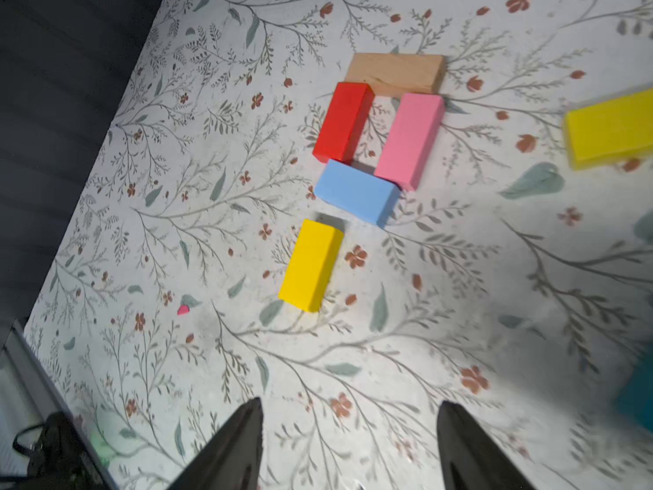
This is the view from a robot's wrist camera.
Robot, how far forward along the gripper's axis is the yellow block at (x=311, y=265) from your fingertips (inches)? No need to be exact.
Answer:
5in from the fingertips.
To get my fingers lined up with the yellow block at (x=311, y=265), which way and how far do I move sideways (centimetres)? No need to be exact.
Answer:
Roughly 3cm to the left for the yellow block at (x=311, y=265).
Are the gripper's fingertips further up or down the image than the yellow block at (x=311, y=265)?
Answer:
The gripper's fingertips are further down in the image.
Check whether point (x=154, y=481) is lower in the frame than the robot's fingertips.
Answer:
Yes.
